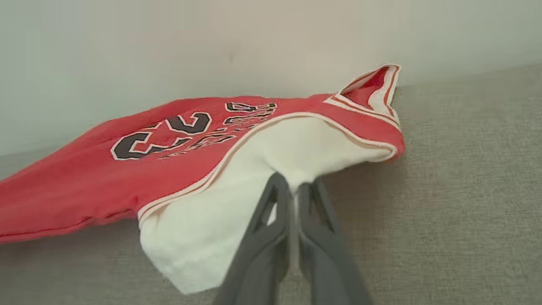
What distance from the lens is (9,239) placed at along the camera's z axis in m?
0.26

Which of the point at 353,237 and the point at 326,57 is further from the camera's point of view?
the point at 326,57

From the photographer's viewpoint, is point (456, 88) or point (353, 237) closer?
point (353, 237)

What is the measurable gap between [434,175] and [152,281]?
0.665ft

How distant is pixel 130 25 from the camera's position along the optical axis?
19.22 inches

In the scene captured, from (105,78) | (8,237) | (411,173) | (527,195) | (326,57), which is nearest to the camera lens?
(527,195)

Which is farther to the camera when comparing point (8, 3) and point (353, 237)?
point (8, 3)

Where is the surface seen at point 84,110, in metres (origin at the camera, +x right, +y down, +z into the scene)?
(-0.325, -0.074, 0.620)

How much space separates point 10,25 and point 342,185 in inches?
22.00

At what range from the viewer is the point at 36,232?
0.26 meters

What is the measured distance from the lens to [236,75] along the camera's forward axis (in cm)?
52.0

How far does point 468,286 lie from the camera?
0.17 m

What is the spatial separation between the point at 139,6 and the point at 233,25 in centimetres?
12.7

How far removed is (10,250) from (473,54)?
556 millimetres

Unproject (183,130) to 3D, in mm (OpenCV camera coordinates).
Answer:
(-90, -23, 361)

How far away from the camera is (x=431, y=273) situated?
17.8 centimetres

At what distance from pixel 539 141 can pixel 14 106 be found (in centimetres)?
77.8

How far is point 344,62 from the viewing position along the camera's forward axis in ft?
1.56

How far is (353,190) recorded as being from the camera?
235 mm

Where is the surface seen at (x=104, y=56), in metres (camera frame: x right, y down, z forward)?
(-0.252, -0.146, 0.533)

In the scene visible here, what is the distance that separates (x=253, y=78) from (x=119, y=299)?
14.25 inches

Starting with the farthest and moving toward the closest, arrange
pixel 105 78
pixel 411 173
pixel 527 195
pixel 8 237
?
1. pixel 105 78
2. pixel 8 237
3. pixel 411 173
4. pixel 527 195

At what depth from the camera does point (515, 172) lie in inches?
8.16
